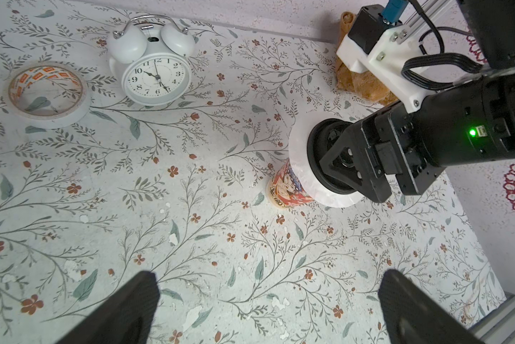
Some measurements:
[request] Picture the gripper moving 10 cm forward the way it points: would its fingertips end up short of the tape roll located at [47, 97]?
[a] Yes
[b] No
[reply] a
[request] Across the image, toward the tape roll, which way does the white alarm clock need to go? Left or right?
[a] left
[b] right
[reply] a
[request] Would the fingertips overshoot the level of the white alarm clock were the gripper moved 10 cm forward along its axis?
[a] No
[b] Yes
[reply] a
